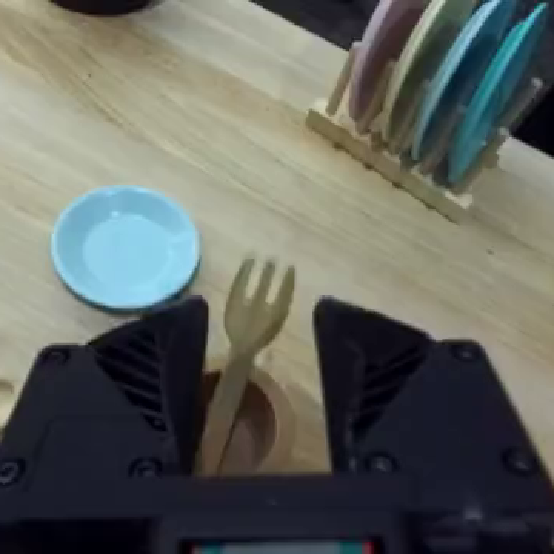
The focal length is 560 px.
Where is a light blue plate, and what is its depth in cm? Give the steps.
Position in the image: (125, 237)
Edges: (51, 247), (199, 247)
Apparent span = 199 − 51 = 148 px
Actual span ≈ 7.8 cm
Distance = focal length × actual span / apparent span = 560 × 7.8 / 148 = 29.5 cm
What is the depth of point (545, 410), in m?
0.324
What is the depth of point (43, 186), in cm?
32.8
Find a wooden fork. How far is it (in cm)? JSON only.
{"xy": [256, 316], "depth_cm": 22.3}
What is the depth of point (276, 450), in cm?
22.1
